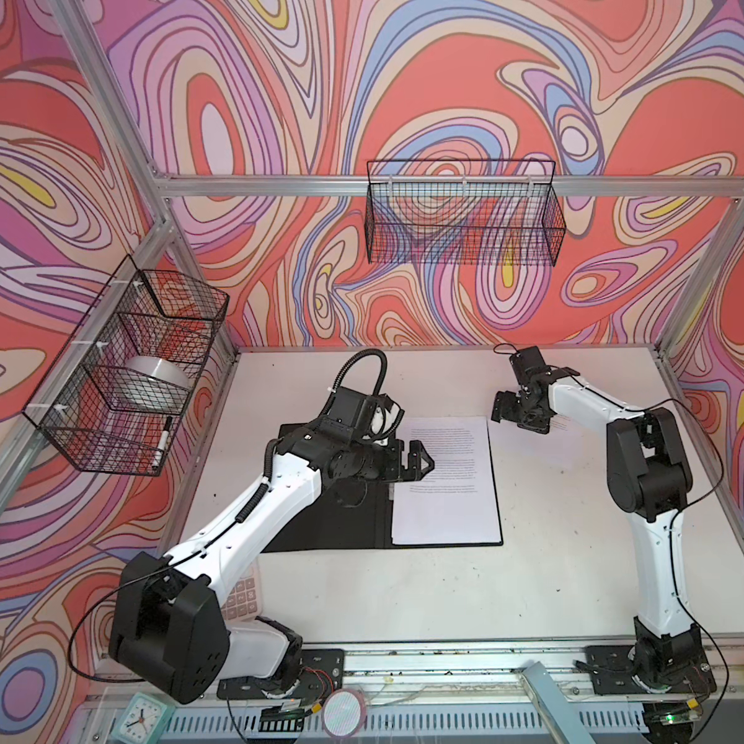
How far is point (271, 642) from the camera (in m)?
0.61
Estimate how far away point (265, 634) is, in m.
0.60
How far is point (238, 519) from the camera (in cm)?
47.4
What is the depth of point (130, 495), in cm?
85.9
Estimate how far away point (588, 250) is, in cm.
105.9
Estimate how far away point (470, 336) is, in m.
1.26
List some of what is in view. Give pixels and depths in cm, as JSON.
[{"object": "white tape roll in basket", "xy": [160, 369], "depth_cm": 73.9}, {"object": "grey metal bar front", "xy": [540, 681], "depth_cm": 71.2}, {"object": "pink tape roll", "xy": [340, 705], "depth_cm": 67.5}, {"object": "green alarm clock", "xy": [142, 713], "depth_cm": 69.2}]
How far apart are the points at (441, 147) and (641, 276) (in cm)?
58.7
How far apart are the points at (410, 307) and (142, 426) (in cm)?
66.5
